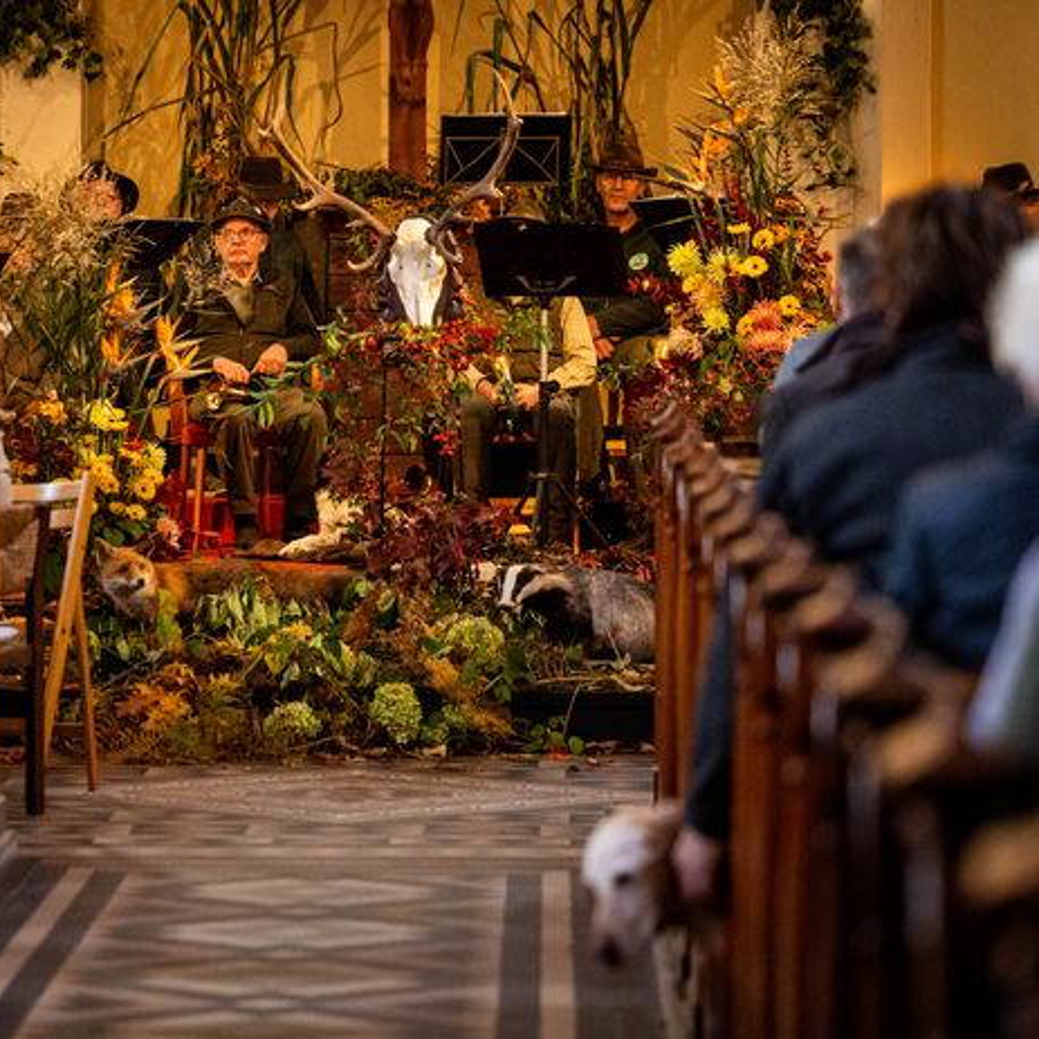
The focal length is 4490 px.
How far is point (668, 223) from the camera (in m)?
16.814
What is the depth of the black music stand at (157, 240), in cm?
1592.9
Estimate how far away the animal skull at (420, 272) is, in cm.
1606.6
